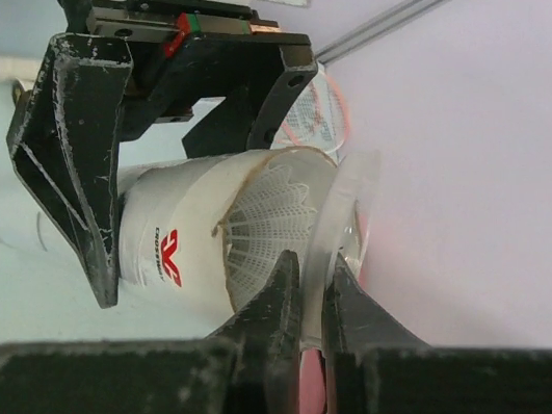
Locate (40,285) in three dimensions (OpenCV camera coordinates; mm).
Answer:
(-228, 76, 455)

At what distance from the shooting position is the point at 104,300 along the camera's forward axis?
20.5 centimetres

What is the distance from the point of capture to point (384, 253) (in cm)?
85.6

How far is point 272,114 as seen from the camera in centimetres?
20.8

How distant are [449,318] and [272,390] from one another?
786mm

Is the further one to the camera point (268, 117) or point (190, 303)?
point (268, 117)

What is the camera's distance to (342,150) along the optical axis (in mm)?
946

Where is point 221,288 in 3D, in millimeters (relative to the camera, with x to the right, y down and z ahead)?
(-16, 25, 137)

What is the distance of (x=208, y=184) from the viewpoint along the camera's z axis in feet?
0.502

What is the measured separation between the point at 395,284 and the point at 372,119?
34.1 centimetres

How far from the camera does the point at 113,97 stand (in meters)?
0.154

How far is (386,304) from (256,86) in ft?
2.346

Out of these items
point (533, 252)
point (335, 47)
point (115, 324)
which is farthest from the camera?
point (335, 47)

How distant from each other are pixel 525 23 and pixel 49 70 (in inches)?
32.18

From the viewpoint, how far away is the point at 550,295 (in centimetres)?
65.3

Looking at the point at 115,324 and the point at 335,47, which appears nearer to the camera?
the point at 115,324

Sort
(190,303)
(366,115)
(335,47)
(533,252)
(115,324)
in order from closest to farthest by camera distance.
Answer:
(190,303), (115,324), (533,252), (366,115), (335,47)

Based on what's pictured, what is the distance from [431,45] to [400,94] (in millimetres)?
109

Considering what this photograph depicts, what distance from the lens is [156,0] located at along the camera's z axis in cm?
15.7

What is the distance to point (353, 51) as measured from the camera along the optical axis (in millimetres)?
974

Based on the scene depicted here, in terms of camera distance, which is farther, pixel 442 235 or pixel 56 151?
pixel 442 235

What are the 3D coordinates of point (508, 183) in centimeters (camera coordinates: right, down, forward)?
(39.0, -3.9, 71.6)

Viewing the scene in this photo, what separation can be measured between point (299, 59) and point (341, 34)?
84.0 cm
